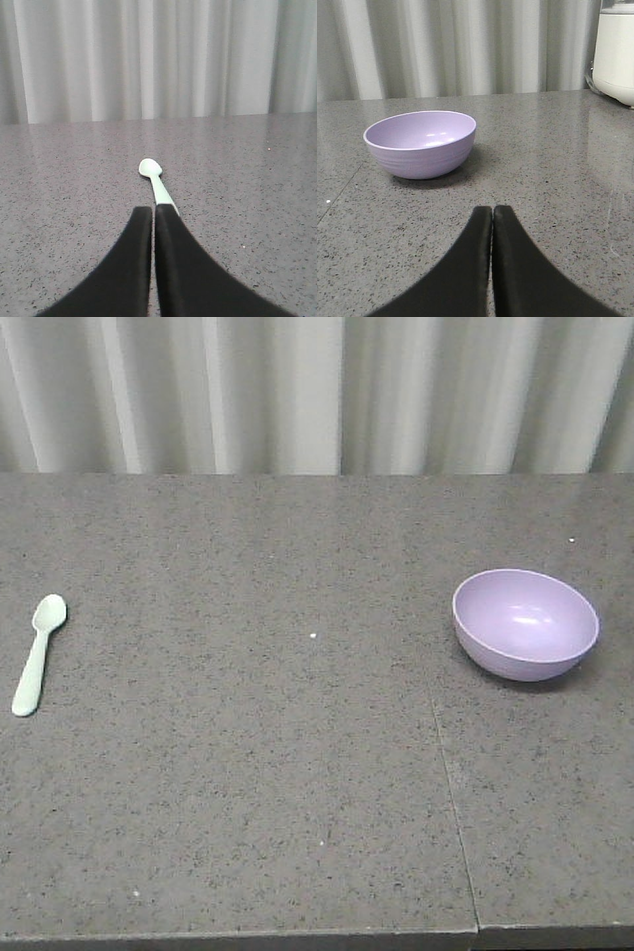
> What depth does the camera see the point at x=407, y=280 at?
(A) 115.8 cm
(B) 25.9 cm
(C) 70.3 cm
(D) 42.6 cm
(B) 25.9 cm
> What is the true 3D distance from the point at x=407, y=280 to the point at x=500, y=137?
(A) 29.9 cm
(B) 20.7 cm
(A) 29.9 cm
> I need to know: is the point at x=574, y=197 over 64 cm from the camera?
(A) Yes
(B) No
(B) No
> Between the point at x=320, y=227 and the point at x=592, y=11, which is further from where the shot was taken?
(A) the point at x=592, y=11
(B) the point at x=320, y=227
(A) the point at x=592, y=11
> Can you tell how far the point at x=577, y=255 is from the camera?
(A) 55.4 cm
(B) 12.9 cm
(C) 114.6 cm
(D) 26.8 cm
(D) 26.8 cm
